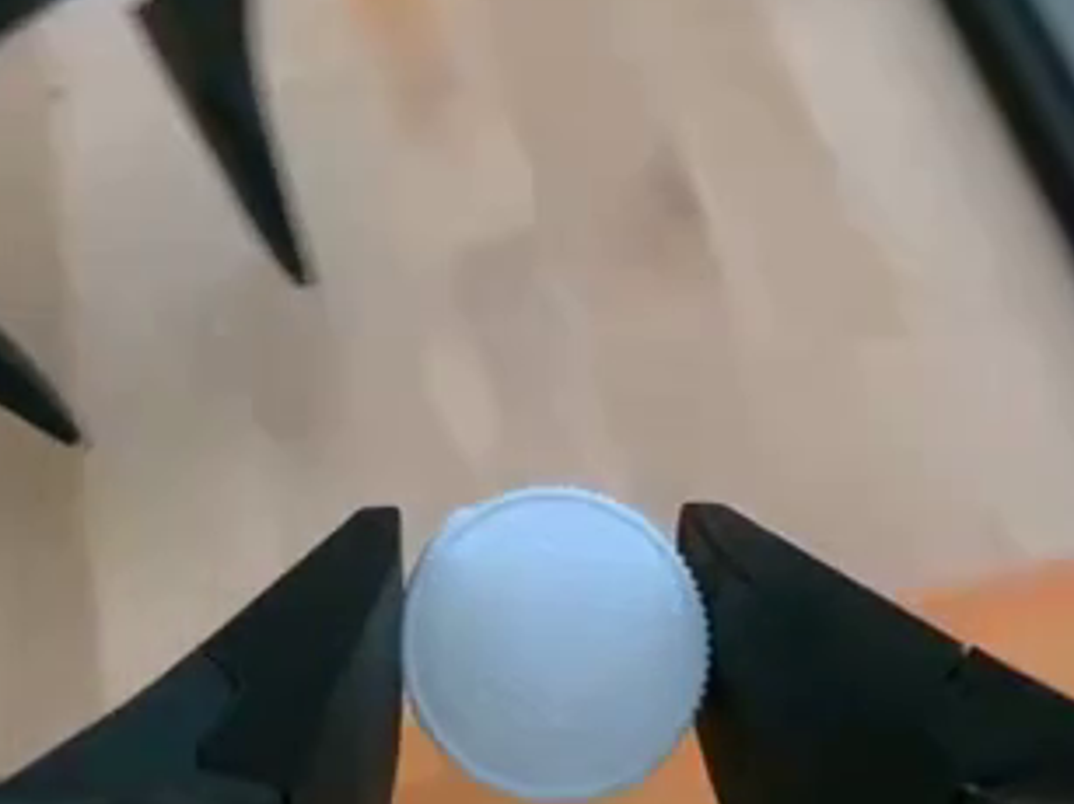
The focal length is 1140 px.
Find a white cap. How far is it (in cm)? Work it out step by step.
Position in the image: (554, 616)
Edges: (554, 491), (554, 802)
Span in pixels = 802 - 491 = 311 px
Actual span ~ 2.5 cm
Depth = focal length * actual span / span in pixels = 1140 * 2.5 / 311 = 9.2 cm
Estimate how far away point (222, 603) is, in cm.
27.8
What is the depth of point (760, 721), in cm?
8.3
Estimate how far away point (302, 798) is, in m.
0.062
